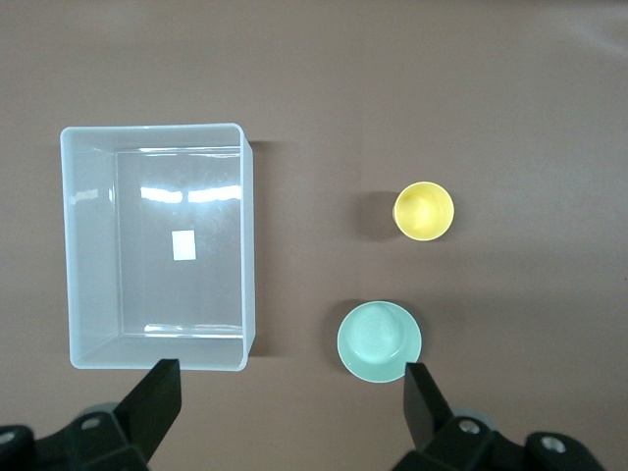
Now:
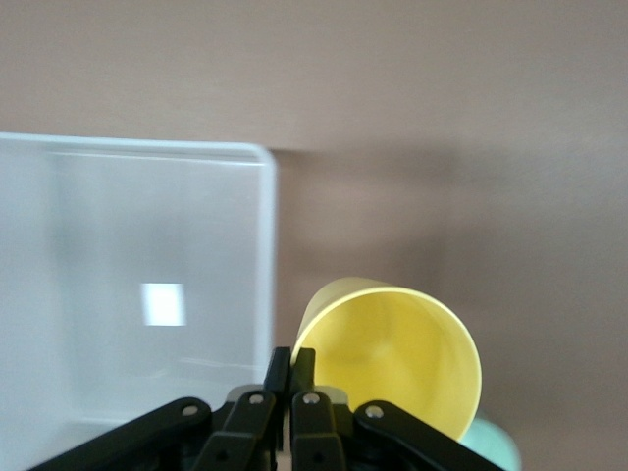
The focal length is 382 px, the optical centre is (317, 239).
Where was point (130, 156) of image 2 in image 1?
[165, 150]
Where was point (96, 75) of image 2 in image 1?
[147, 104]
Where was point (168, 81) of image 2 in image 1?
[188, 105]
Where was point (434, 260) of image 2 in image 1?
[355, 204]
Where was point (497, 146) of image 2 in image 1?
[386, 130]
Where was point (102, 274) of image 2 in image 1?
[144, 226]
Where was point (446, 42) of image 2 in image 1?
[348, 73]
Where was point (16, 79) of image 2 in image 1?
[101, 110]
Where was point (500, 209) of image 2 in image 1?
[394, 169]
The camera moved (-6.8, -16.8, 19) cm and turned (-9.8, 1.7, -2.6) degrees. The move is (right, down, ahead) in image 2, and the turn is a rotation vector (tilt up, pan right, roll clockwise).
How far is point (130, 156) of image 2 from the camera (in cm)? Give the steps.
In image 1: (165, 150)
Lens distortion: small
With the camera's turn undone = (165, 150) rotated by (9.8, -1.7, 2.6) degrees = (148, 68)
Parallax in y = 68 - 156 = -88 px
Pixels from centre = 68 - 239 = -171 px
Depth = (focal length * move down - pixels from centre * move ahead) / parallax = (382 * (-16.8) - (-171) * 19) / (-88) = (-6417.6 - (-3249)) / (-88) = -3168.6 / (-88) = 36.0 cm
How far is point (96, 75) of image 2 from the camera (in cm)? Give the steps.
In image 1: (147, 104)
Lens distortion: small
With the camera's turn undone = (147, 104) rotated by (9.8, -1.7, 2.6) degrees = (127, 13)
Parallax in y = 13 - 75 = -62 px
Pixels from centre = 13 - 239 = -226 px
Depth = (focal length * move down - pixels from centre * move ahead) / parallax = (382 * (-16.8) - (-226) * 19) / (-62) = (-6417.6 - (-4294)) / (-62) = -2123.6 / (-62) = 34.3 cm
